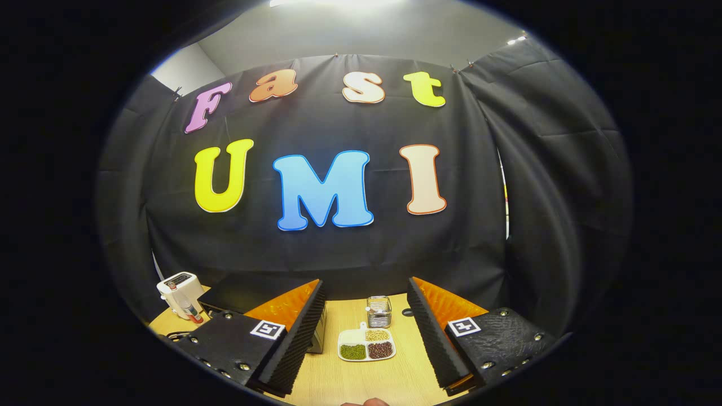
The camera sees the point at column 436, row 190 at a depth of 65 cm.
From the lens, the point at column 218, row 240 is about 55 cm away.
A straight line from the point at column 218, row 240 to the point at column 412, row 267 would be 80 cm long.
